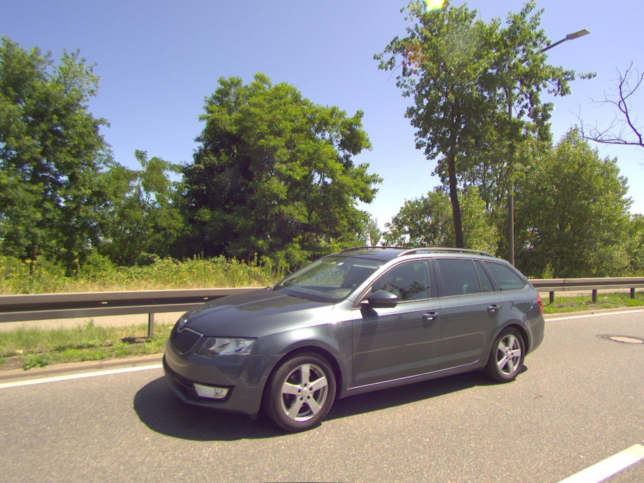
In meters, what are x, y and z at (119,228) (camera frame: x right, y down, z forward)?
(-10.73, -0.68, 20.58)

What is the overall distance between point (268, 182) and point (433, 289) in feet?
48.5

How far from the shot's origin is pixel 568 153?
66.3ft

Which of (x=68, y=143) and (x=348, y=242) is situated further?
(x=348, y=242)

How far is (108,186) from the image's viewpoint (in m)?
17.1

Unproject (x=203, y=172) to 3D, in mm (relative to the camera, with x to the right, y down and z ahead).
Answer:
(-6464, -3595, 21281)

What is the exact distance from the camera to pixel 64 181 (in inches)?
644

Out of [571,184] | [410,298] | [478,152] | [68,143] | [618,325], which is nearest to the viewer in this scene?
[410,298]

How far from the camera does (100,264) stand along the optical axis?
14.9 metres

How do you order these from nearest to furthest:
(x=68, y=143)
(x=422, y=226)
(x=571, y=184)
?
(x=68, y=143) < (x=571, y=184) < (x=422, y=226)

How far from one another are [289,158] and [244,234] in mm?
4396

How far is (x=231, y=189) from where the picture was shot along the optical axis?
21073 mm

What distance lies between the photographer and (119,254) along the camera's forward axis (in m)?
19.7

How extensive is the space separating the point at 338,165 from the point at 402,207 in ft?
30.5

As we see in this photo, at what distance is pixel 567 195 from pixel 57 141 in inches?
974

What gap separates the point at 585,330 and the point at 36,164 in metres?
20.5

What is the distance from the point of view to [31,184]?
47.5 feet

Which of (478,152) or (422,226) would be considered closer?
(478,152)

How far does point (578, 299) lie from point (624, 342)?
531cm

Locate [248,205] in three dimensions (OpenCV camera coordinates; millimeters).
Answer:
(-4269, -2006, 22680)

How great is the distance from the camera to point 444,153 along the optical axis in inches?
382

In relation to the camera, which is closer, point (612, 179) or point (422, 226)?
point (612, 179)

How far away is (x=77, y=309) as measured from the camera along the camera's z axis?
4.80 metres
